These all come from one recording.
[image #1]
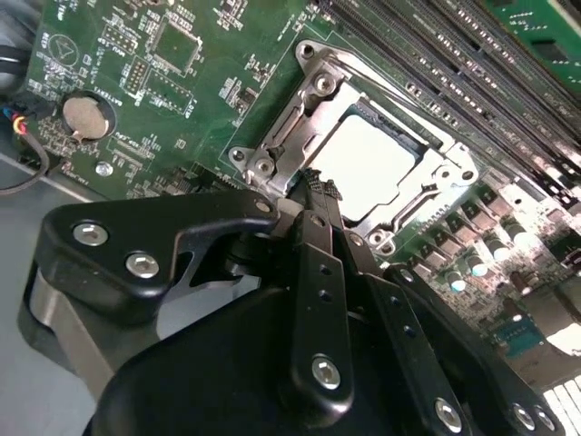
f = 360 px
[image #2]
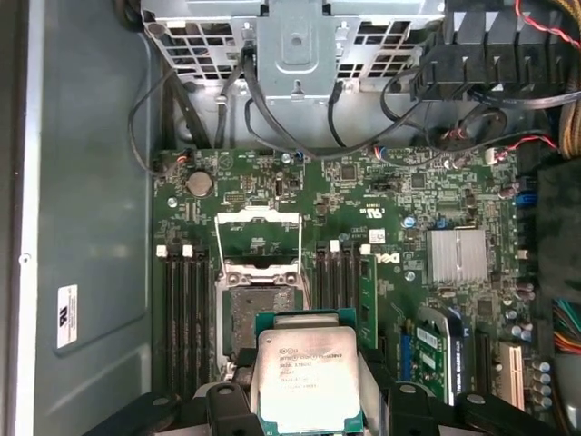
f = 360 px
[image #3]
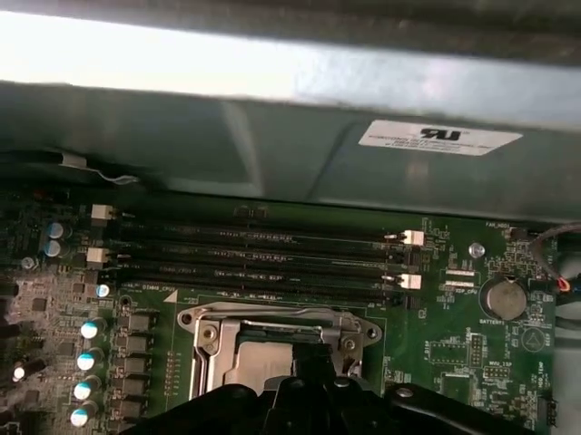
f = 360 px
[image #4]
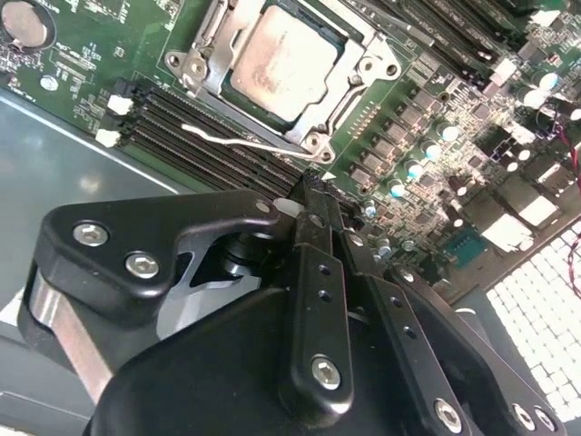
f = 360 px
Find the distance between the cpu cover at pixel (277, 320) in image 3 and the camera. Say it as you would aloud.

seven inches

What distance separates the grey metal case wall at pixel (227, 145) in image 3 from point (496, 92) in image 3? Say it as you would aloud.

three inches

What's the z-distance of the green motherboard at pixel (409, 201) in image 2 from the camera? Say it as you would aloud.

twelve inches

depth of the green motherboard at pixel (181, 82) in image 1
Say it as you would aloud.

six inches

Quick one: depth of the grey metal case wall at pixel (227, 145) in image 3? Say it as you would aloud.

four inches

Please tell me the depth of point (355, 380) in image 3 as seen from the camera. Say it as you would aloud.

five inches

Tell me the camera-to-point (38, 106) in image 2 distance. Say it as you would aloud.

six inches

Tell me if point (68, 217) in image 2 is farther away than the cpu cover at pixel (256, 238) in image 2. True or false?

false

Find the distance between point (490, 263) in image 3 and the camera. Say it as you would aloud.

seven inches

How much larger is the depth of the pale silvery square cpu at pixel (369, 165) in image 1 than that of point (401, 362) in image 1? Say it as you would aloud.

four inches

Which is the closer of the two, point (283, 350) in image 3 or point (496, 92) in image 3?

point (496, 92) in image 3

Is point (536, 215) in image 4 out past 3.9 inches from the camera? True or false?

true

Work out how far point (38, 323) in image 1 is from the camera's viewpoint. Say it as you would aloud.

three inches

